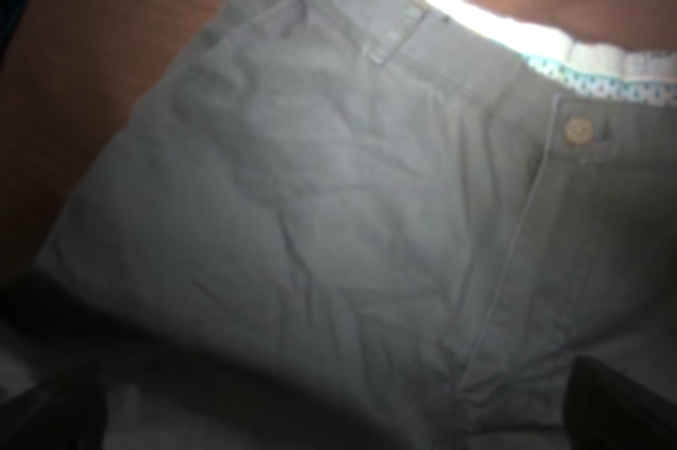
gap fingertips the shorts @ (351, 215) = 0.205m.
